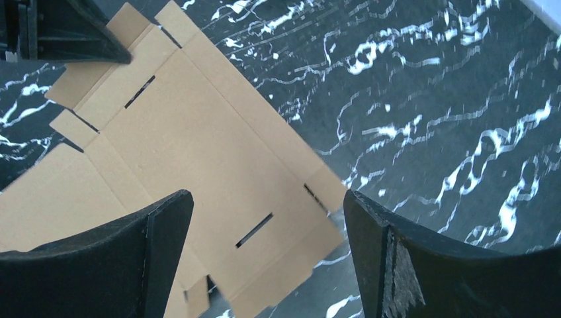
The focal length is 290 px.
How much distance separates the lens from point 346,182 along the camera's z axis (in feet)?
0.97

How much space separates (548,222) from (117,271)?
0.36 meters

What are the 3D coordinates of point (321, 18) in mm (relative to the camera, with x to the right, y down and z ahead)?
(47, -164, 328)

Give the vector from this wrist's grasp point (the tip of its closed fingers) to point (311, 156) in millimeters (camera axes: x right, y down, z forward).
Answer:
(40, -24, 147)

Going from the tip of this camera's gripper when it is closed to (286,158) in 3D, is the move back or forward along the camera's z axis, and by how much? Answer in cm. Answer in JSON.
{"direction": "forward", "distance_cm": 14.9}

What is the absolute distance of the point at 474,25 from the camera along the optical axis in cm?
31.3

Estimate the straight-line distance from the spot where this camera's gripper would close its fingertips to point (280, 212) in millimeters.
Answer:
146

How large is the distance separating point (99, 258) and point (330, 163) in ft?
0.81

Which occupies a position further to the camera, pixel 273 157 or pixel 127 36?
pixel 127 36

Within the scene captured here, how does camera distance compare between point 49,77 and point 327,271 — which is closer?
point 327,271

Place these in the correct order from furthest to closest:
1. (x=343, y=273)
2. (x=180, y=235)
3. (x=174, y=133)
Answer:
(x=174, y=133) > (x=343, y=273) > (x=180, y=235)

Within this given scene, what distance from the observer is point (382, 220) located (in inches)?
3.84

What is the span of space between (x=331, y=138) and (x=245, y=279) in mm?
168

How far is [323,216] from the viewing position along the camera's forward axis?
0.29 metres

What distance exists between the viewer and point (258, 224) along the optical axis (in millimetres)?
292

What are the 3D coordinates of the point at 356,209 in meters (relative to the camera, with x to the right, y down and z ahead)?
(0.033, 0.021, 0.125)

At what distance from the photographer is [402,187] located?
11.41 inches

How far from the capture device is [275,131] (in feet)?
0.99

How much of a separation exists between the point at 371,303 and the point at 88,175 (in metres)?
0.33

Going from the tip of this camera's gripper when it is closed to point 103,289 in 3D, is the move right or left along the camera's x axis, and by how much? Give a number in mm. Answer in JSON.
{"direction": "left", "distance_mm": 39}

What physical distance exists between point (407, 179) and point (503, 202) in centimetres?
9.4

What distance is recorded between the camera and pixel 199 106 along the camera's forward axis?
31.5 cm

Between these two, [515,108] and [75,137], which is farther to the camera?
[75,137]

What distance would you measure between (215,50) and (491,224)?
0.34 m

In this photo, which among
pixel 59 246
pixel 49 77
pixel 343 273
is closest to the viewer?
pixel 59 246

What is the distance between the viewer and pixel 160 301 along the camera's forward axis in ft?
0.36

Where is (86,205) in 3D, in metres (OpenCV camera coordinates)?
(-0.213, 0.047, 0.312)
